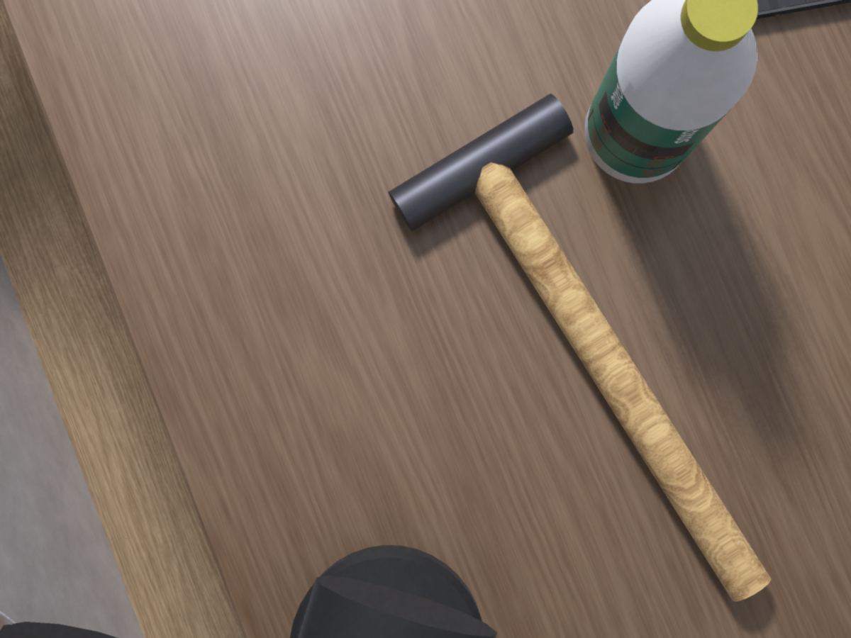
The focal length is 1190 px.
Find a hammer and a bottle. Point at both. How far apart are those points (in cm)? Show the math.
Hammer: at (581, 321), depth ≈ 67.0 cm
Bottle: at (670, 85), depth ≈ 54.7 cm
Difference across the image ≈ 11.1 cm
Depth difference = 67.0 - 54.7 = 12.3 cm
Total distance = sqrt(difference across the image^2 + depth difference^2) = sqrt(11.1^2 + 12.3^2) = 16.6 cm
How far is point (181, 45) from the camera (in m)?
0.712
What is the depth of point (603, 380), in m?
0.670
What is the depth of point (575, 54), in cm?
71.1
